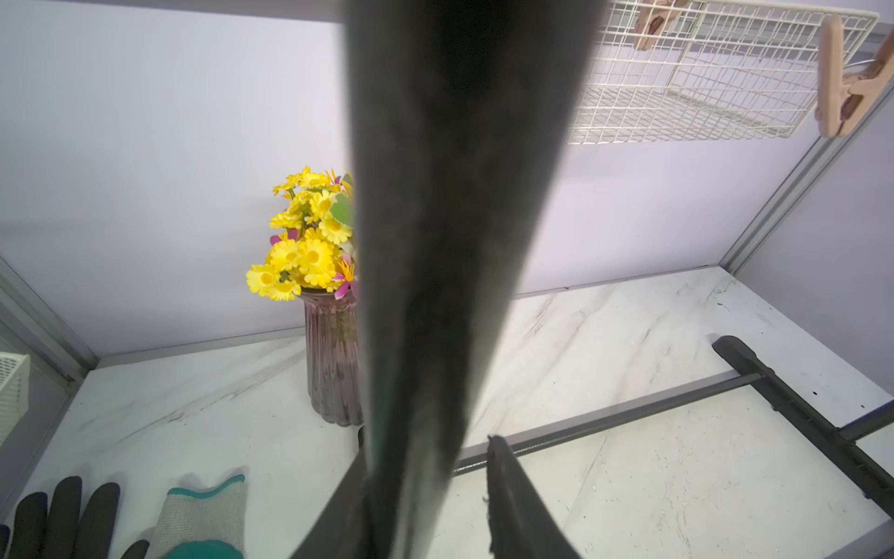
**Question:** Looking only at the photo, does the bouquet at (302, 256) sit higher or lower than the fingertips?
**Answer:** Higher.

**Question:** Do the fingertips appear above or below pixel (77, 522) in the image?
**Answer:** Above.

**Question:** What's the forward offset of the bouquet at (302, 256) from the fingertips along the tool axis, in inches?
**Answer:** 4.6 inches.

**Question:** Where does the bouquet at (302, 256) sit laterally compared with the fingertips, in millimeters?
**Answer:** 86 millimeters left.

